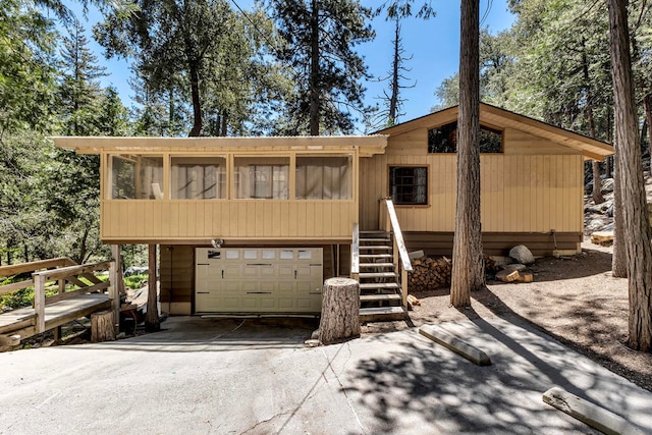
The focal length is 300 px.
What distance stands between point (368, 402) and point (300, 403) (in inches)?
24.3

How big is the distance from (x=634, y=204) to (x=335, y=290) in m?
3.87

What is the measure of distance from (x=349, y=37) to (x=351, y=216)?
9.39m

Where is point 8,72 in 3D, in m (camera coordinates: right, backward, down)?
(-6.80, -6.42, -3.10)

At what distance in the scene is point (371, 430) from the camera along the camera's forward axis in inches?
92.1

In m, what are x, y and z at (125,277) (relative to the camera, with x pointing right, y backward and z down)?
(-11.34, -16.97, 3.41)

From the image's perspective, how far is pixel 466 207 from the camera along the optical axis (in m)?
5.27

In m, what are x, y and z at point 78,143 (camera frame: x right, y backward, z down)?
(-4.98, -6.04, -1.50)

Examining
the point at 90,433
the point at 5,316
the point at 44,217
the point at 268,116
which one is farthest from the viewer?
the point at 268,116

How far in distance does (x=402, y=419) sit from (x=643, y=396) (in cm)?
220

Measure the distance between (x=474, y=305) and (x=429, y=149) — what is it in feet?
14.3

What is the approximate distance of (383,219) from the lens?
7.69 metres

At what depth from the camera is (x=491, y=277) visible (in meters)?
7.09

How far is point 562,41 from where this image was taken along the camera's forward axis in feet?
34.9

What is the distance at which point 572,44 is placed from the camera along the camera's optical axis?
457 inches

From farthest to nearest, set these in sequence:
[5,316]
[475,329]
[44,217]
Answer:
1. [44,217]
2. [5,316]
3. [475,329]

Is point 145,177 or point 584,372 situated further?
point 145,177

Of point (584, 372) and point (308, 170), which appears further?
point (308, 170)

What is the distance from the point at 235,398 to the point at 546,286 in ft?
20.6

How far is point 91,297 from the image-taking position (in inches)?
273

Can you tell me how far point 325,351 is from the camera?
3.87 m

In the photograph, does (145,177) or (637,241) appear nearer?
(637,241)

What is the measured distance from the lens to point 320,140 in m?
6.18
